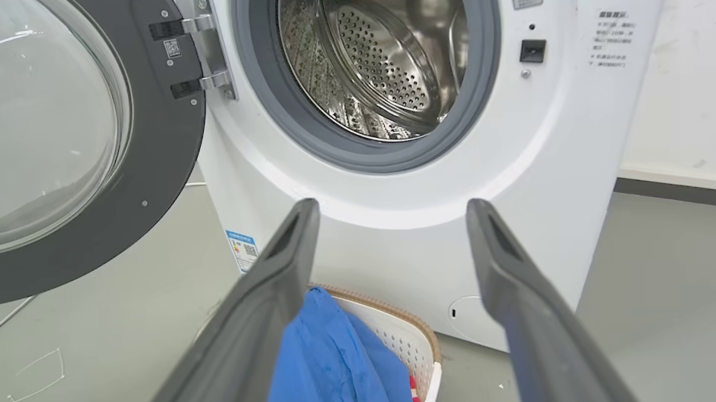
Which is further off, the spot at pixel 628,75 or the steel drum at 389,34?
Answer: the steel drum at 389,34
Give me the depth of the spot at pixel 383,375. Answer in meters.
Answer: 0.50 m
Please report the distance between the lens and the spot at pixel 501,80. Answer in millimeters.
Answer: 377 mm
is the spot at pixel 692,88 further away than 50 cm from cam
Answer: yes
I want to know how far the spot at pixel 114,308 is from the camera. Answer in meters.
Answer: 0.81 m
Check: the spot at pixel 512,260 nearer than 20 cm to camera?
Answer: yes
